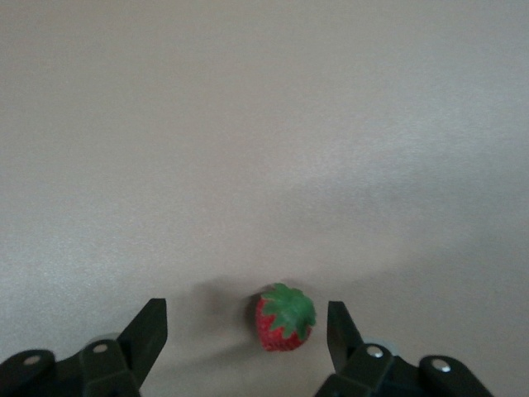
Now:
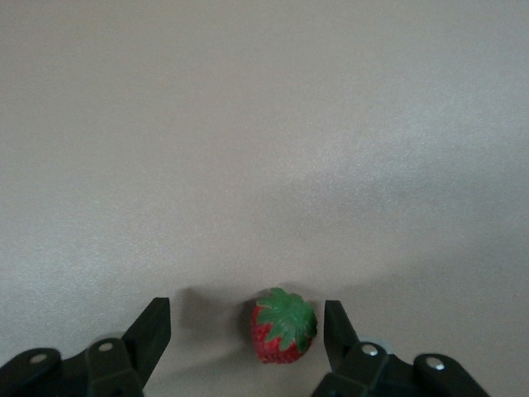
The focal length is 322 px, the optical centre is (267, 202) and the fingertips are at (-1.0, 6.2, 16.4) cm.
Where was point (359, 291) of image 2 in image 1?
[354, 287]
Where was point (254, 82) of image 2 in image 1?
[258, 93]
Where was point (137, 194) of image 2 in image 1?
[151, 197]
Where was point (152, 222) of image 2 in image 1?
[166, 223]
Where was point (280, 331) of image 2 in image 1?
[283, 321]
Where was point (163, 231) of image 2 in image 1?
[175, 232]
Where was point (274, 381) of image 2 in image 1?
[277, 368]
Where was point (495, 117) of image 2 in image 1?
[480, 128]
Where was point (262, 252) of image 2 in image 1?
[266, 251]
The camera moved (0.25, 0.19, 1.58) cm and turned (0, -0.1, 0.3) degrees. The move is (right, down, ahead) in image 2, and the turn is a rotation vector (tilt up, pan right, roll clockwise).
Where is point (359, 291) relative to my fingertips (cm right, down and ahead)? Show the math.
In image 1: (354, 287)
Lens distortion: small
Without the rotation = (354, 287) rotated by (0, 0.1, -0.3) degrees = (355, 287)
Disparity in x = 355 - 359 = -4 px, too small to triangulate
Depth by eye ~ 16.3 cm
Right of the camera = (x - centre x) * depth / focal length = (359 - 267) * 16.3 / 322 = 4.7 cm
Down from the camera = (y - centre y) * depth / focal length = (291 - 202) * 16.3 / 322 = 4.5 cm
From the fingertips = (right, down, depth) - fingertips = (4.7, 4.5, 16.3) - (-1.0, 6.2, 16.4) = (5.7, -1.7, -0.1) cm
Is that point where the fingertips would close? no
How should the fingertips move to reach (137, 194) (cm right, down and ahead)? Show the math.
In image 1: (151, 197)
Lens distortion: small
Without the rotation = (151, 197) rotated by (0, 0.1, -0.3) degrees = (152, 198)
Disparity in x = 152 - 137 = 15 px
Pixels from centre = 152 - 267 = -115 px
Depth = (focal length * move right - pixels from centre * move ahead) / disparity = (322 * 0.25 - (-115) * 1.58) / 15 = (80.5 - (-181.7)) / 15 = 262.2 / 15 = 17.5 cm
Right of the camera = (x - centre x) * depth / focal length = (137 - 267) * 17.5 / 322 = -7.1 cm
Down from the camera = (y - centre y) * depth / focal length = (194 - 202) * 17.5 / 322 = -0.4 cm
From the fingertips = (right, down, depth) - fingertips = (-7.1, -0.4, 17.5) - (-1.0, 6.2, 16.4) = (-6.1, -6.6, 1.1) cm
Is that point where the fingertips would close? no
